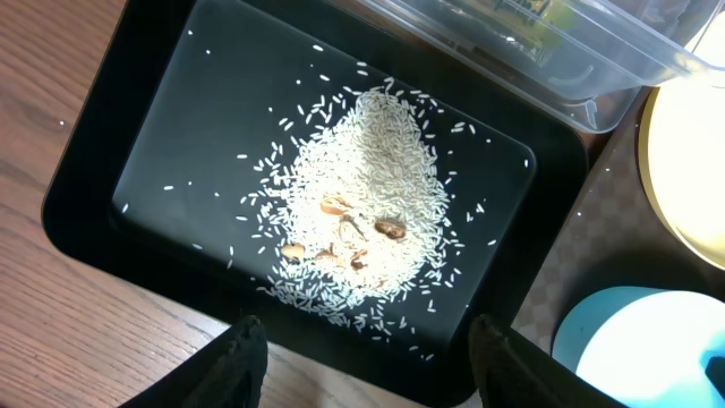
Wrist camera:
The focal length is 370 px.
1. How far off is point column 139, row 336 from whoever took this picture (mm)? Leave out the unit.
251
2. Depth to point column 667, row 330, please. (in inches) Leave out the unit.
9.4
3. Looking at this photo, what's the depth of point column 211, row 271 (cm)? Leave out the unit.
24.6
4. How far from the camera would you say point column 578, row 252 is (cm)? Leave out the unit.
26.0
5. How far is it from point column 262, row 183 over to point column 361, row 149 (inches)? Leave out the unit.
2.7
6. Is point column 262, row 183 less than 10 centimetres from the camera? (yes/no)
No
